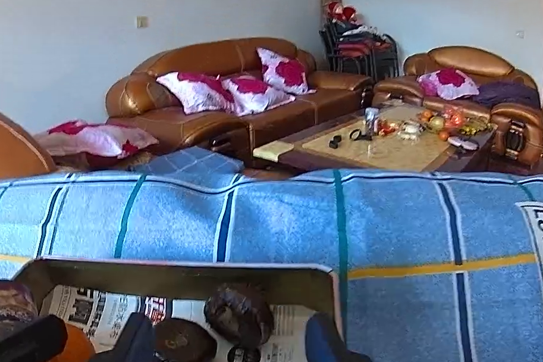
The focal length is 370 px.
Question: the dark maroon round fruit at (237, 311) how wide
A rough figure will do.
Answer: Approximately 4 centimetres.

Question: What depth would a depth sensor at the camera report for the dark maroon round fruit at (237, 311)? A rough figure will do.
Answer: Depth: 19 centimetres.

